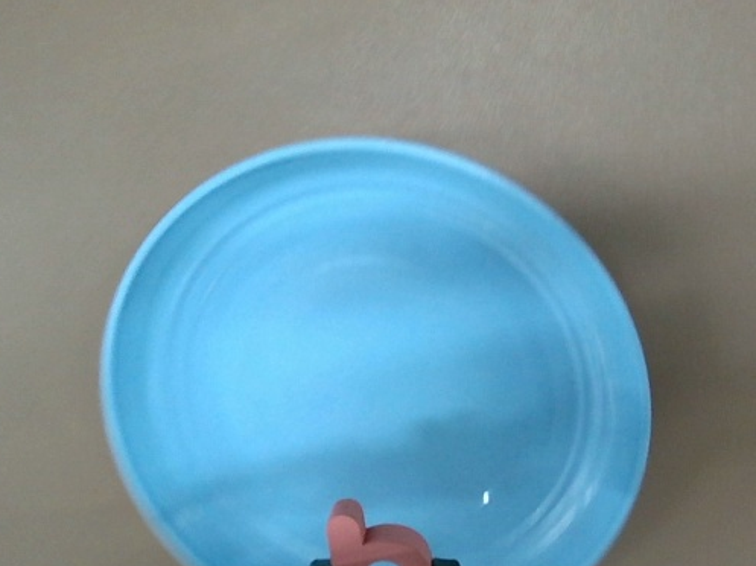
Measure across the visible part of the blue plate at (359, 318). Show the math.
True span: about 19.0 cm
Opposite edges: (102, 369), (647, 386)
Apparent span = sqrt((647 - 102)^2 + (386 - 369)^2) = 545 px
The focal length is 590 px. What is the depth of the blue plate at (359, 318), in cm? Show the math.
Depth = focal length * true span / apparent span = 590 * 19.0 / 545 = 20.6 cm
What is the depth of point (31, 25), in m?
0.198
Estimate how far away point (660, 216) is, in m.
0.200
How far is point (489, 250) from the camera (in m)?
0.200
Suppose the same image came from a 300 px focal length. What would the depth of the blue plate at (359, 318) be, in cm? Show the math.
Depth = focal length * true span / apparent span = 300 * 19.0 / 545 = 10.5 cm
